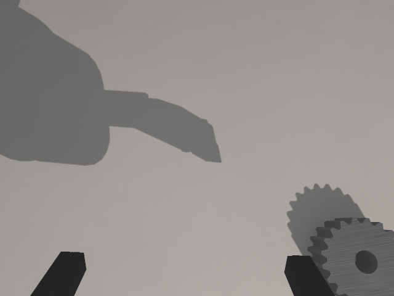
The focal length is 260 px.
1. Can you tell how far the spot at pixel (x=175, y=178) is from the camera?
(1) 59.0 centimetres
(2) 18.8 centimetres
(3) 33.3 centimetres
(2) 18.8 centimetres
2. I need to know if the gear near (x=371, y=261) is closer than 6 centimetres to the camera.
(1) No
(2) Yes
(1) No
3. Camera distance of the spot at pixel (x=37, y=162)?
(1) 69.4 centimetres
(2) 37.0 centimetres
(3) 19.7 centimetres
(3) 19.7 centimetres
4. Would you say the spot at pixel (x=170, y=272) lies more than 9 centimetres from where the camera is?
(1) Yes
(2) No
(1) Yes
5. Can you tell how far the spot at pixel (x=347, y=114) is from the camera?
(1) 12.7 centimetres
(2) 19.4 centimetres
(2) 19.4 centimetres
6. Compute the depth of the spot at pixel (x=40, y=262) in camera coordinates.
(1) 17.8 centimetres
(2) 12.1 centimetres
(1) 17.8 centimetres
